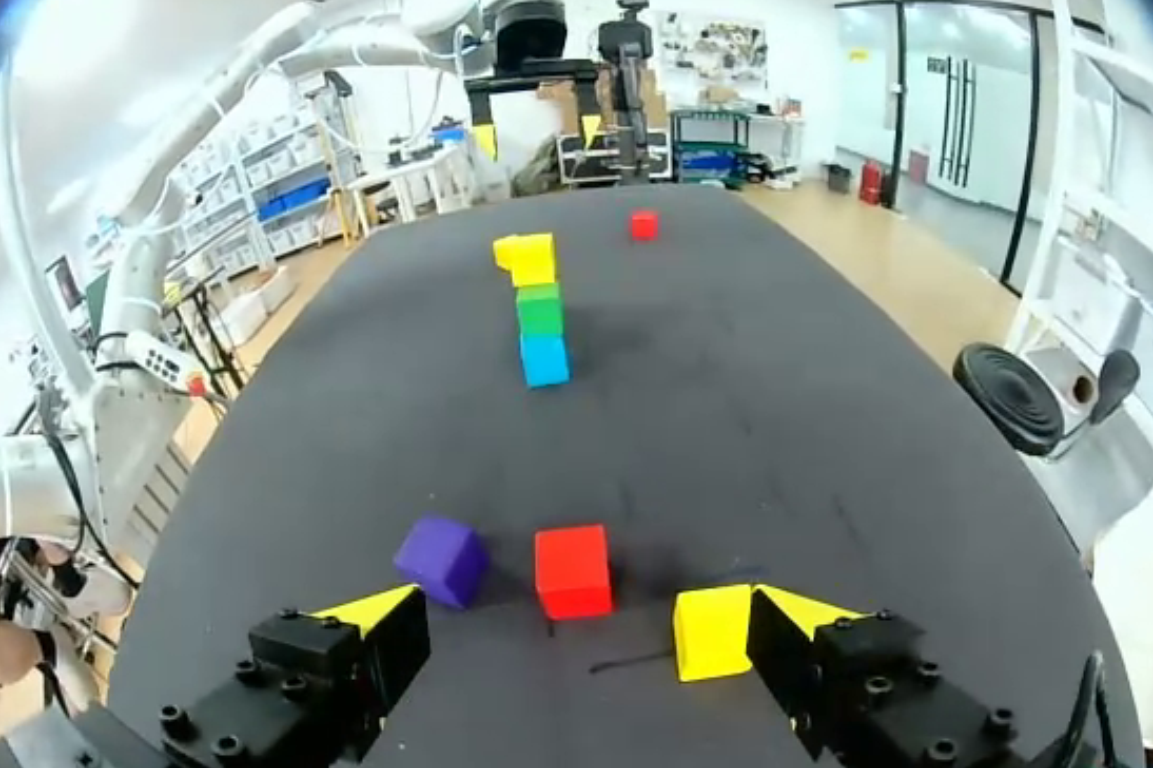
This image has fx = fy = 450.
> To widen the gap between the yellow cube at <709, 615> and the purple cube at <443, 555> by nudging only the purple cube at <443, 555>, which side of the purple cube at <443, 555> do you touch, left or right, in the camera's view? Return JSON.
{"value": "right"}
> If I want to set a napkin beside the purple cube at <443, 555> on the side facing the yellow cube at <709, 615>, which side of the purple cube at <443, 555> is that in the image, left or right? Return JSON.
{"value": "right"}
